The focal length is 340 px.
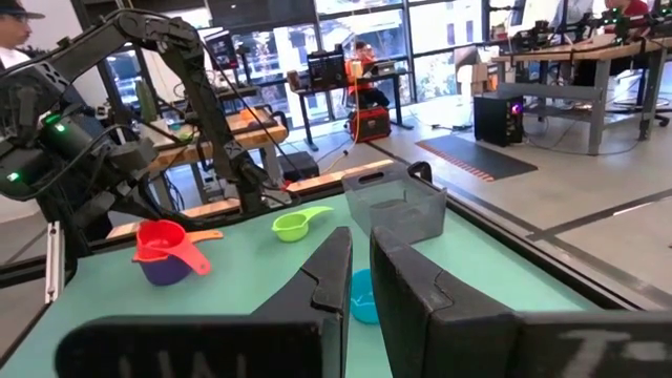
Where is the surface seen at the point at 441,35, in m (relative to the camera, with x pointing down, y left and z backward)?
(-2.124, -1.520, -4.782)

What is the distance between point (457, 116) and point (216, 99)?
3.941 metres

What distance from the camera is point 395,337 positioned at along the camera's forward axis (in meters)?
0.082

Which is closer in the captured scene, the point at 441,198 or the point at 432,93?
the point at 441,198

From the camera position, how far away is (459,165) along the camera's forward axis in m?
2.861

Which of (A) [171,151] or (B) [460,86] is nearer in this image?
(A) [171,151]

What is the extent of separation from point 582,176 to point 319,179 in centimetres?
224.9

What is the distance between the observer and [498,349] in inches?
1.62

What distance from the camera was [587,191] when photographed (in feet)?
6.966

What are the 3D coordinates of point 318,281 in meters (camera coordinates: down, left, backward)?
(0.020, 0.003, -0.070)

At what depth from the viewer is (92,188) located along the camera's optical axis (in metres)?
0.512

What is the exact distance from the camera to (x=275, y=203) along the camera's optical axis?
767mm

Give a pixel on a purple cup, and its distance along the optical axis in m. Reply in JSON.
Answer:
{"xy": [163, 270], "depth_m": 0.543}

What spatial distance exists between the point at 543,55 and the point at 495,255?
306.1cm

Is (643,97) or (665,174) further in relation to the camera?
(643,97)

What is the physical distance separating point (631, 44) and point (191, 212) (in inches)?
119.72

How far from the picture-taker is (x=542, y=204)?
2.067 metres

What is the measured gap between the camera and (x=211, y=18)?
4.104 meters
